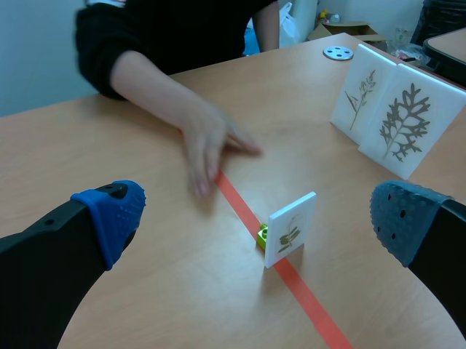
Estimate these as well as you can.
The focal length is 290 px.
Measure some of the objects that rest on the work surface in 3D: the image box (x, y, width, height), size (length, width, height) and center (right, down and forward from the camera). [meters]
- white card with leaf: [265, 192, 52, 76]; [0.062, 0.017, 0.090]; [0.062, 0.067, 0.316] m

